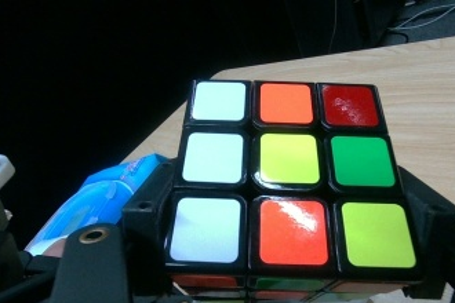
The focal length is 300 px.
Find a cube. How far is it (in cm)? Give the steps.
Pixel: (286, 179)
Edge pixels: (172, 188), (402, 192)
Size in the image = sqrt((402 - 172)^2 + (192 - 188)^2) = 230 px
Real size ≈ 6.0 cm
Distance = focal length * real size / size in the image = 300 * 6.0 / 230 = 7.8 cm
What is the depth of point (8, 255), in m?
0.09
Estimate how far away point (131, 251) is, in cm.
6.9
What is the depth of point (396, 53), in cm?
39.9
